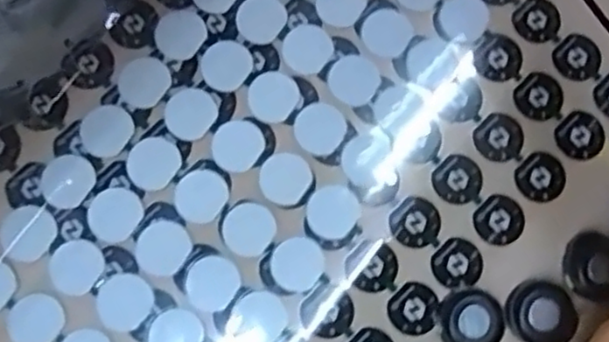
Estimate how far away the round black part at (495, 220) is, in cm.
32.2
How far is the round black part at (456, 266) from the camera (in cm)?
31.8
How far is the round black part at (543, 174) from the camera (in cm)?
32.7
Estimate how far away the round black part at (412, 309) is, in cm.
31.3
